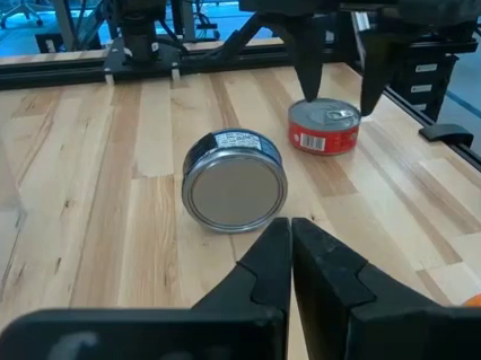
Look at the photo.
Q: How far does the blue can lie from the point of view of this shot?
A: approximately 27.9cm
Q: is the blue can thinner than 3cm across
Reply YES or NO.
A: NO
